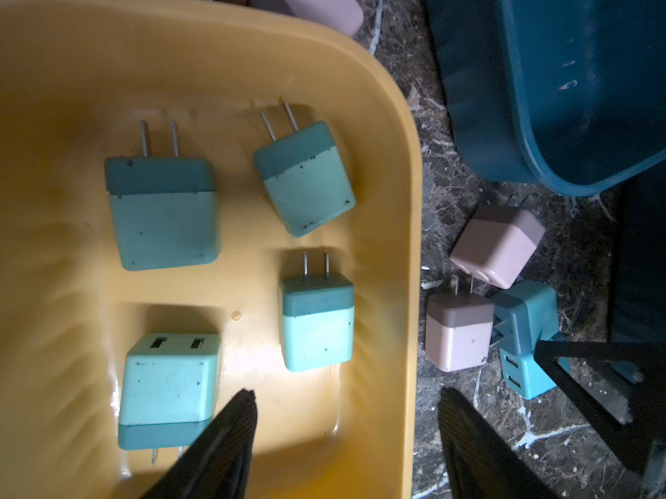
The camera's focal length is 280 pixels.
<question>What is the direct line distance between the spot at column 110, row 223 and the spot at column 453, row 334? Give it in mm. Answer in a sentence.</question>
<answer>The segment joining the spot at column 110, row 223 and the spot at column 453, row 334 has a length of 206 mm.</answer>
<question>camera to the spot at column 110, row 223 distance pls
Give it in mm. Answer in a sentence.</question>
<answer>Along the camera's viewing axis, the spot at column 110, row 223 is 146 mm out.</answer>
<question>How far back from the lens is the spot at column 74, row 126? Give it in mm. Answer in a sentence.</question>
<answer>Measured from the camera, the spot at column 74, row 126 is 135 mm away.</answer>
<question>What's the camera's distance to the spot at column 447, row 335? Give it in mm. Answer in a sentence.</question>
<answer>Looking through the camera, the spot at column 447, row 335 is about 184 mm away.</answer>
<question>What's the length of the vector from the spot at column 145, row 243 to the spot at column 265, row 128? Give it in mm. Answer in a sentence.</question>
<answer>distance from the spot at column 145, row 243 to the spot at column 265, row 128 is roughly 81 mm</answer>
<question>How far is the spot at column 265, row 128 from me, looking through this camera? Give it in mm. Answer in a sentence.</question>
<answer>From the look of it, the spot at column 265, row 128 is 157 mm from the camera.</answer>
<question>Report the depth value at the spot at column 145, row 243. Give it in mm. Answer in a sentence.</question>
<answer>The range from the camera to the spot at column 145, row 243 is 129 mm.</answer>
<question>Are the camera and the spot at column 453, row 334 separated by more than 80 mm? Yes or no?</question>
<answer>yes</answer>
